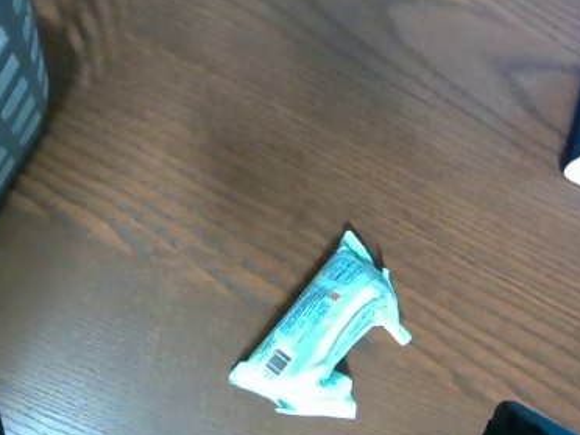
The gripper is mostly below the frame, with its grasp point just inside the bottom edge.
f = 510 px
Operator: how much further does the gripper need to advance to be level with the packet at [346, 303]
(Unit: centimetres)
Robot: 19.8
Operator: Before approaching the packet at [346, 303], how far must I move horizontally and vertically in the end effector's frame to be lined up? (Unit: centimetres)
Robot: 6.7 right and 9.6 down
